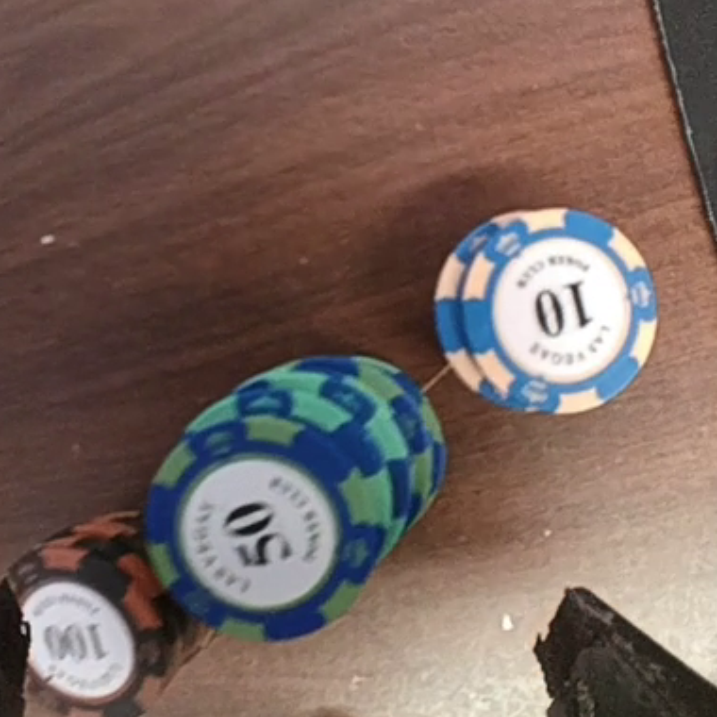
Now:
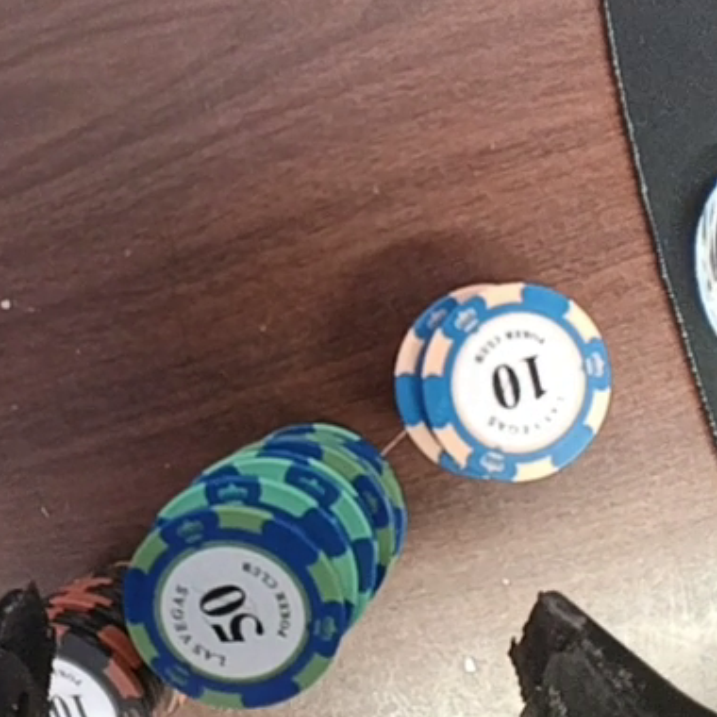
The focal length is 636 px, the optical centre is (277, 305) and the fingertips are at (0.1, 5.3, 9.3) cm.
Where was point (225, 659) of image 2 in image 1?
[248, 584]
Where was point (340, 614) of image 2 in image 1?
[372, 539]
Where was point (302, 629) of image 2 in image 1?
[331, 553]
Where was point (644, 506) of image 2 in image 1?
[692, 458]
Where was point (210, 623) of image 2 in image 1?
[235, 544]
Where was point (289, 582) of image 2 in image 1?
[319, 499]
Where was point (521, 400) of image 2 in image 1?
[565, 328]
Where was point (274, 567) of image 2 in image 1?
[304, 482]
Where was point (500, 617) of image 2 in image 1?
[541, 571]
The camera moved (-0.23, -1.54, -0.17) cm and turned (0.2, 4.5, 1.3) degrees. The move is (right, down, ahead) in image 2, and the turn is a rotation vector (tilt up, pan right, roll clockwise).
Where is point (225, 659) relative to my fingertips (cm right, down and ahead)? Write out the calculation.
In image 1: (248, 584)
Lens distortion: too large to triangulate
Estimated depth ~ 10.1 cm
Right of the camera ~ -0.9 cm
Down from the camera ~ 6.3 cm
Offset = (right, down, depth) - fingertips = (-0.9, 6.3, 10.1) - (0.1, 5.3, 9.3) = (-1.0, 1.0, 0.8) cm
Between the fingers? maybe
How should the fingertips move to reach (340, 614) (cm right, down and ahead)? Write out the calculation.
In image 1: (372, 539)
Lens distortion: too large to triangulate
Estimated depth ~ 10.0 cm
Right of the camera ~ 1.1 cm
Down from the camera ~ 5.3 cm
Offset = (right, down, depth) - fingertips = (1.1, 5.3, 10.0) - (0.1, 5.3, 9.3) = (1.0, 0.0, 0.7) cm
Between the fingers? maybe
